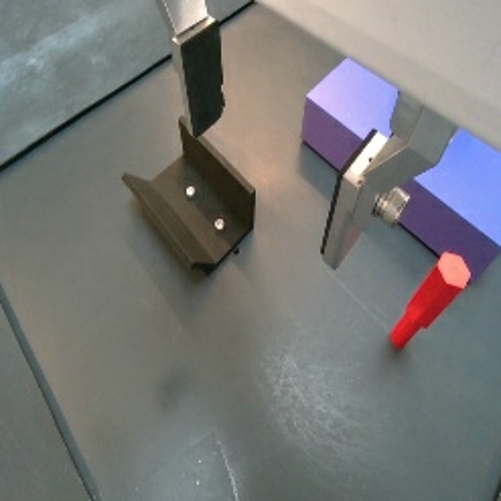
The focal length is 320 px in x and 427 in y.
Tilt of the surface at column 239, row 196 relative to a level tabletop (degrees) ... 87
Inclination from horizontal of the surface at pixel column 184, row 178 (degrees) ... 1
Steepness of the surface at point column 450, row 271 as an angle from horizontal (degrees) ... 2
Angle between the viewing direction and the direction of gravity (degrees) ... 32
